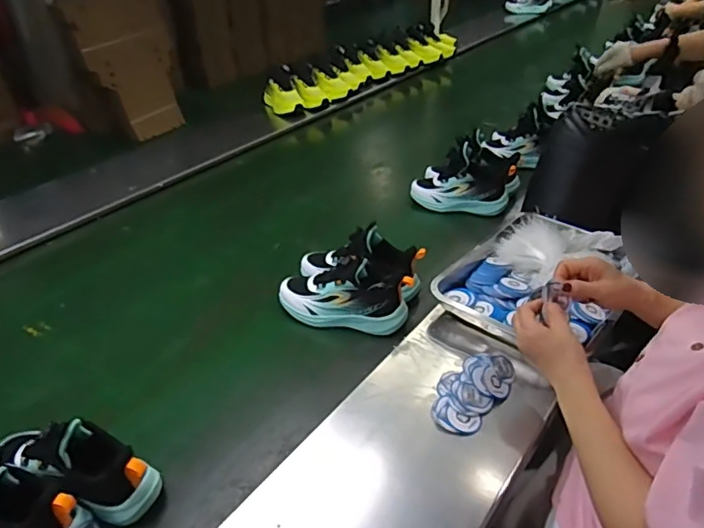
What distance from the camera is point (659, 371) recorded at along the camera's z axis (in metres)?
0.582

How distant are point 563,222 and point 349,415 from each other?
1.811 feet

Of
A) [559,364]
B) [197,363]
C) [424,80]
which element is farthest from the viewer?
[424,80]

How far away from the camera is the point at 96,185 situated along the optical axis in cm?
139.8

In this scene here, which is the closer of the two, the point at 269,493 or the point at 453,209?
the point at 269,493

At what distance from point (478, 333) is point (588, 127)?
41.0 centimetres

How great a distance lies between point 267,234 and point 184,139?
1116 mm

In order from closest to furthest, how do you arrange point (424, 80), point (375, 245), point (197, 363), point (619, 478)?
point (619, 478) → point (197, 363) → point (375, 245) → point (424, 80)

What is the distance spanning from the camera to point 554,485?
0.686m

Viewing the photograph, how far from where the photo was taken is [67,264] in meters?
1.028

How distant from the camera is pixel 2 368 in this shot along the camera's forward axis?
800 mm

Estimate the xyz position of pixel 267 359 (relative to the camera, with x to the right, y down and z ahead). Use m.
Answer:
(-0.131, 0.148, 0.817)

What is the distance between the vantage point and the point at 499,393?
70.9cm

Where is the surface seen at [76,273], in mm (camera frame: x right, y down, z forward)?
(-520, 20, 1004)

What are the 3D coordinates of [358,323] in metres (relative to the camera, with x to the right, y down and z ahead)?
(0.011, 0.094, 0.843)

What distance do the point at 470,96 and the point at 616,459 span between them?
163.2 cm

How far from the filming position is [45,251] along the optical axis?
1072 mm

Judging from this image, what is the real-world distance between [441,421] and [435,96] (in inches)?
59.84

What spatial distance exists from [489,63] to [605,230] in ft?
4.743

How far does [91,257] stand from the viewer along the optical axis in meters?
1.050

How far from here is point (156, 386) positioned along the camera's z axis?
30.34 inches

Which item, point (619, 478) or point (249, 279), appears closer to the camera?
point (619, 478)

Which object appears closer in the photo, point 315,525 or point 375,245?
point 315,525
